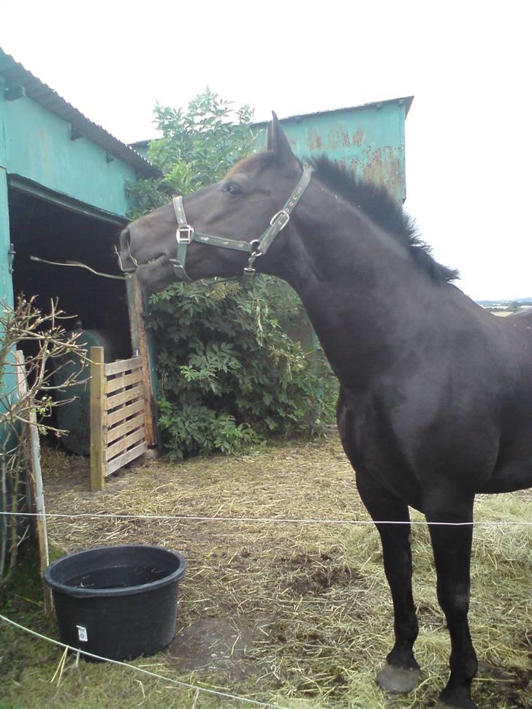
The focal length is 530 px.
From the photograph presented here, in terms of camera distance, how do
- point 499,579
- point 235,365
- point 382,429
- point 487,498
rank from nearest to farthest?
point 382,429
point 499,579
point 487,498
point 235,365

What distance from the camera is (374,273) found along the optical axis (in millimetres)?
2277

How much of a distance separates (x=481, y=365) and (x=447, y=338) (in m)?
0.17

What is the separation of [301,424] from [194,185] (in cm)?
360

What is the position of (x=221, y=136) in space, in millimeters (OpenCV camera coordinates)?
(-631, -3061, 7492)

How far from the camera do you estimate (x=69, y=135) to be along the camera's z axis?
4.99 metres

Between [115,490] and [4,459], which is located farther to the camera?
[115,490]

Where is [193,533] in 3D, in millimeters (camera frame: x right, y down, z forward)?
(-594, 1466, 4363)

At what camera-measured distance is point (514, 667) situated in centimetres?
257

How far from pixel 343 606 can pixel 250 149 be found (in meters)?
6.19

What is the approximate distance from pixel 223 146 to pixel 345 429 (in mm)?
6046

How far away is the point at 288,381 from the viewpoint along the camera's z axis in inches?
292

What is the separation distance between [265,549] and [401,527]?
1.75 metres

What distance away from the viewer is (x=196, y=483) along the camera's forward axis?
230 inches

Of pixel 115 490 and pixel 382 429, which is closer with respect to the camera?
pixel 382 429

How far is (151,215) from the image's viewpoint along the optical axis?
2.35m

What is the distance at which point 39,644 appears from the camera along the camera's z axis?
9.29 feet

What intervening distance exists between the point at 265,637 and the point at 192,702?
25.6 inches

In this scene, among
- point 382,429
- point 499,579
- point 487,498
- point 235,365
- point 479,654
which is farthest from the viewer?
point 235,365

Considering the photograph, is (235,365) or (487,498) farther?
(235,365)

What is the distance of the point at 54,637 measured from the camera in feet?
9.46

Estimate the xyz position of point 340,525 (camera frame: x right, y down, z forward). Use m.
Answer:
(0.61, 1.42, 4.42)

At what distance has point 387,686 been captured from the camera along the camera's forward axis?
8.06ft
